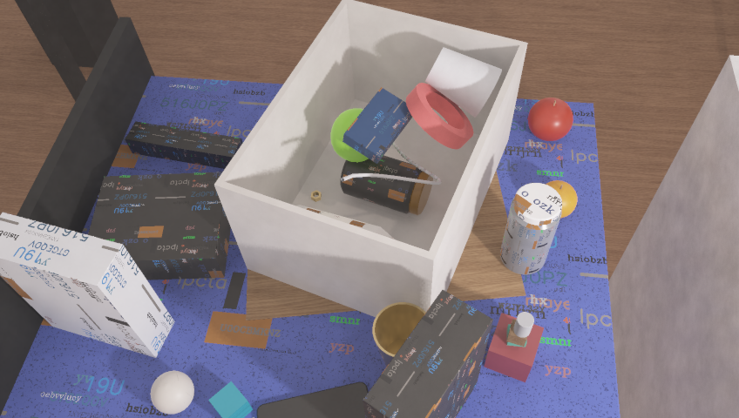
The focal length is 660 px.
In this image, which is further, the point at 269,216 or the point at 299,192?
the point at 299,192

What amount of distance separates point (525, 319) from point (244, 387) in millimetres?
397

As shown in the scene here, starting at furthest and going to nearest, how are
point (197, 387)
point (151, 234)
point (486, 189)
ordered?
1. point (486, 189)
2. point (151, 234)
3. point (197, 387)

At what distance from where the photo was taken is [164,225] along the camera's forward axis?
100.8 cm

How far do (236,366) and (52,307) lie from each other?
0.26 meters

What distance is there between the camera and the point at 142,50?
1.24 meters

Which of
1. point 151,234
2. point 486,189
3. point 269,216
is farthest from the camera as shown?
point 486,189

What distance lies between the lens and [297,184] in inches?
42.84

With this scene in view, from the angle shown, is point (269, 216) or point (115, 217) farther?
point (115, 217)

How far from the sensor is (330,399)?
35.31 inches

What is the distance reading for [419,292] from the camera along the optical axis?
33.45 inches

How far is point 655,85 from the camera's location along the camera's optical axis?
7.403 feet

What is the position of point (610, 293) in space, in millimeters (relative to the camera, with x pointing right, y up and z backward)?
(620, -217, -1696)

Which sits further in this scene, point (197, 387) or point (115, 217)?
point (115, 217)

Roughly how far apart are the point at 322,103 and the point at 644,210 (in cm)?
127.6

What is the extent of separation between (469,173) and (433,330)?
8.61 inches

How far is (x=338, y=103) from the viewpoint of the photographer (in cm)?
114.9

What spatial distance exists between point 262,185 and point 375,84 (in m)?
0.32

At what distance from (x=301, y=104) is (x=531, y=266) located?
1.382 ft

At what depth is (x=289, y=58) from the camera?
2.41 meters

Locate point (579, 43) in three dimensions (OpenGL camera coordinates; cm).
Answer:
(76.3, 59.9, -239.0)

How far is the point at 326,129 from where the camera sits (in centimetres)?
113.3

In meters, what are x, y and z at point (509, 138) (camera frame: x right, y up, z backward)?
(0.245, 0.123, -1.156)
